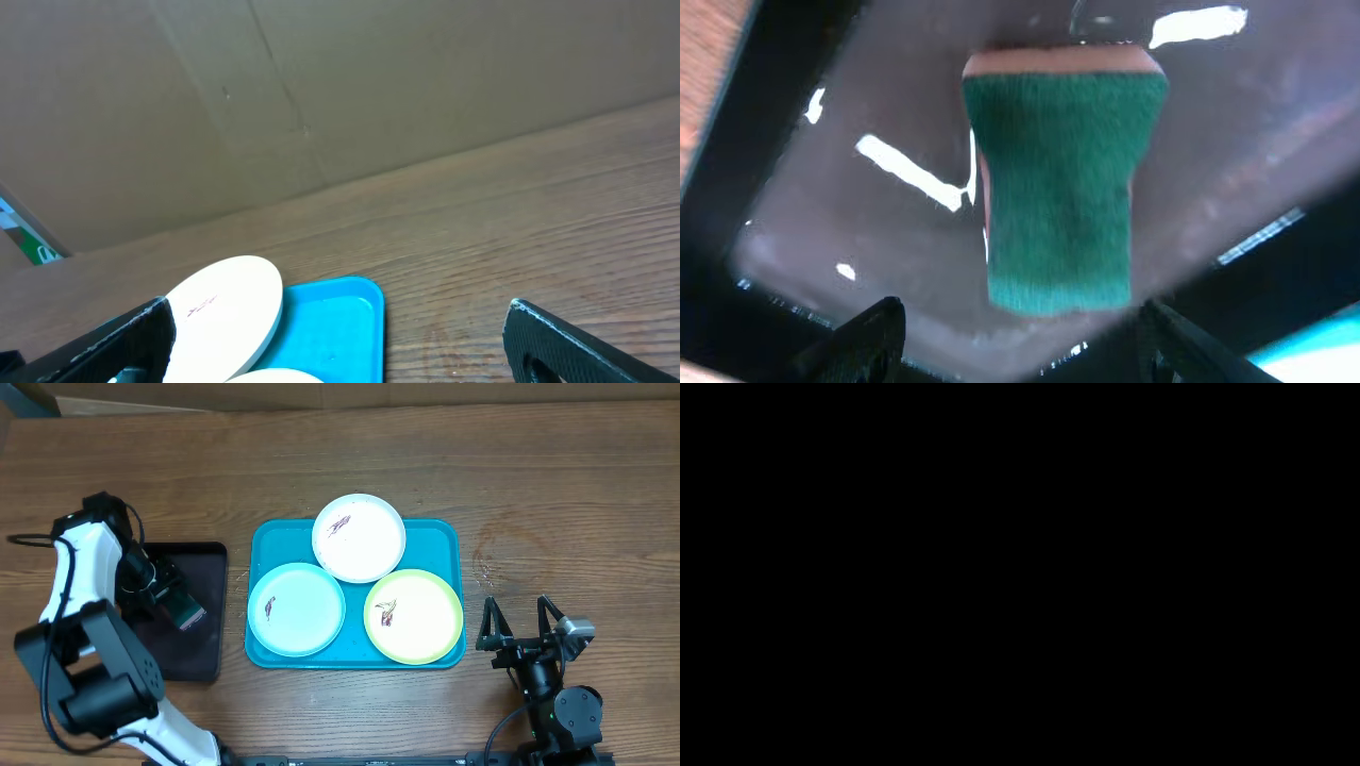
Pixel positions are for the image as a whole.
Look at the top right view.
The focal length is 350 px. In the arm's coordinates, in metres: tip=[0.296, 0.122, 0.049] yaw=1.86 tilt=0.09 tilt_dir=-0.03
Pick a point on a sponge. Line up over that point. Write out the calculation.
Sponge: at (1064, 182)
Where the gripper would land: (1020, 246)
Offset right in the image ≈ 0.013 m
Offset up in the image ≈ 0.026 m
Image right, in the arm's axes = (cos(yaw), sin(yaw)) = (cos(1.86), sin(1.86)) = (-0.285, 0.958)
Image up, in the arm's axes = (-sin(yaw), cos(yaw)) = (-0.958, -0.285)
Move = offset right * image right + offset up * image up = 0.013 * (-0.285, 0.958) + 0.026 * (-0.958, -0.285) = (-0.029, 0.005) m
Target = tip + move = (0.296, 0.122) + (-0.029, 0.005) = (0.267, 0.127) m
Distance to move = sqrt((-0.029)^2 + 0.005^2) = 0.029 m
Lined up to begin with (within 0.02 m)? 0.029 >= 0.02, so no
